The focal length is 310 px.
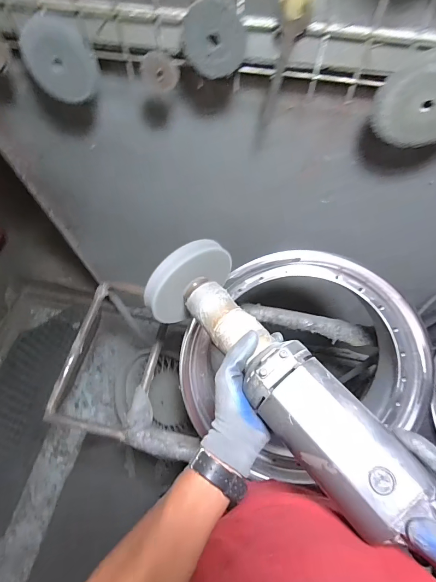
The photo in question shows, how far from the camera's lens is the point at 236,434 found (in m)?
0.357

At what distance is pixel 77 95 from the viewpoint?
50.6 centimetres

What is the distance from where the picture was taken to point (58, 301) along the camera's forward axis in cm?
146.4

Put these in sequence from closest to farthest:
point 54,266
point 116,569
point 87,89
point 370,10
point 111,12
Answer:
1. point 116,569
2. point 370,10
3. point 111,12
4. point 87,89
5. point 54,266

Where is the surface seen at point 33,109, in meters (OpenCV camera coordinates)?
(-0.362, -0.356, 0.605)

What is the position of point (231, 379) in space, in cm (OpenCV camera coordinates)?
(1.7, 10.7, 37.1)

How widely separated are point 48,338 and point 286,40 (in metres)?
1.425

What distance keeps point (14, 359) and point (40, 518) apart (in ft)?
2.051

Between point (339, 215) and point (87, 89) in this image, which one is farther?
point (339, 215)

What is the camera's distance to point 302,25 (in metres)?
0.385

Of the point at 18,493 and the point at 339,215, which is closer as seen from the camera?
the point at 339,215

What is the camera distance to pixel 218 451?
35.3 cm

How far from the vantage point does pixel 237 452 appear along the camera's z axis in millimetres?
354

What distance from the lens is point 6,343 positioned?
4.485 ft

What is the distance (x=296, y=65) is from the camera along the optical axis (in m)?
0.424

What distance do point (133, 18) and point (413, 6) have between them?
34.8cm

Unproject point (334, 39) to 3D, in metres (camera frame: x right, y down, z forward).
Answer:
(0.149, -0.320, 0.394)

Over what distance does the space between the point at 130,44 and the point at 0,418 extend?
133.6 cm

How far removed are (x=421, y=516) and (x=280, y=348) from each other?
0.184 m

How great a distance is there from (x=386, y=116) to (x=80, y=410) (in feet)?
4.501

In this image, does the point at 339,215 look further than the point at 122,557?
Yes

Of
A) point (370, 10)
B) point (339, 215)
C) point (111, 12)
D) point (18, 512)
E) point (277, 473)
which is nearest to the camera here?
point (370, 10)

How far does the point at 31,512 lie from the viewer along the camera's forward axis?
1.120 meters
